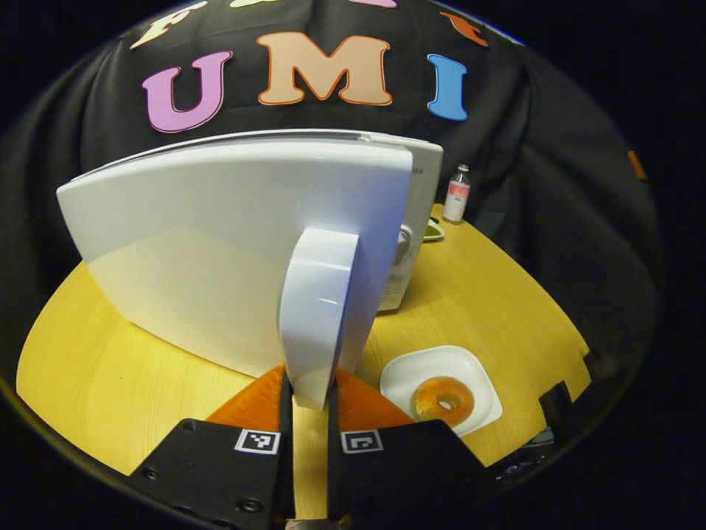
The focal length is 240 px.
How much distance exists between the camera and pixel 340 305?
0.215ft

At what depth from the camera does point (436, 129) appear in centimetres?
53.9

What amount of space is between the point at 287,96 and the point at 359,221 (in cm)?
61.7

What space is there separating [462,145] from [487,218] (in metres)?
0.31

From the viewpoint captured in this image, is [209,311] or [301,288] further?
[209,311]

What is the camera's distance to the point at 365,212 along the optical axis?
0.08 m

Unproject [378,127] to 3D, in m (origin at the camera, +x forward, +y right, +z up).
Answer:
(0.533, 0.086, 0.416)

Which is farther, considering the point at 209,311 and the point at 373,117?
the point at 373,117

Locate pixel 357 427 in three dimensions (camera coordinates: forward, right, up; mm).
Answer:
(72, 5, -72)

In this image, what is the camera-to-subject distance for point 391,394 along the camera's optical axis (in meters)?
0.21

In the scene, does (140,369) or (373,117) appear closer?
(140,369)

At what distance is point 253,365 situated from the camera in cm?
17.2

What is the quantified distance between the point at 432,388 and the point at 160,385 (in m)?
0.30

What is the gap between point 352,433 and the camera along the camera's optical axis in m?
0.06

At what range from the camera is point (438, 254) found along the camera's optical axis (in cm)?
45.5

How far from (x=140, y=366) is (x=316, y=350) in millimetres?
290

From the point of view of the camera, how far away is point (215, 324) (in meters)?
0.14

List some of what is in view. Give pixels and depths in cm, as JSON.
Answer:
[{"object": "white microwave", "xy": [423, 191], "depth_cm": 20.4}, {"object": "door handle", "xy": [320, 309], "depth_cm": 6.5}, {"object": "glazed doughnut", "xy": [443, 400], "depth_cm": 18.9}, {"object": "small white plate", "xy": [473, 368], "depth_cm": 23.6}]
